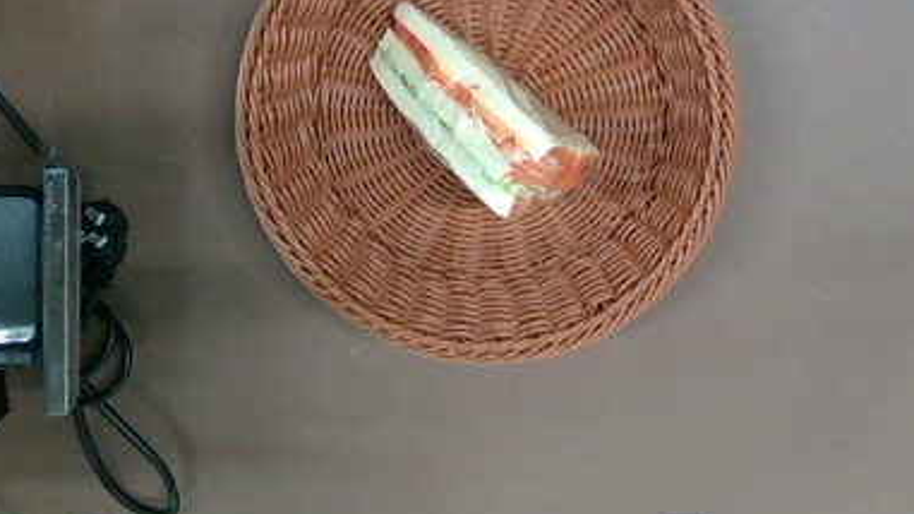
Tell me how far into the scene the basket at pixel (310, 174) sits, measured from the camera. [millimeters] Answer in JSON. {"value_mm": 584}
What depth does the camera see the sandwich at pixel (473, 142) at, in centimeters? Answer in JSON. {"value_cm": 48.8}
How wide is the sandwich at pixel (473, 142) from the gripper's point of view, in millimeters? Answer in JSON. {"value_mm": 57}
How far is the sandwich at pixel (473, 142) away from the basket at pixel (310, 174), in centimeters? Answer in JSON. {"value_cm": 14.6}
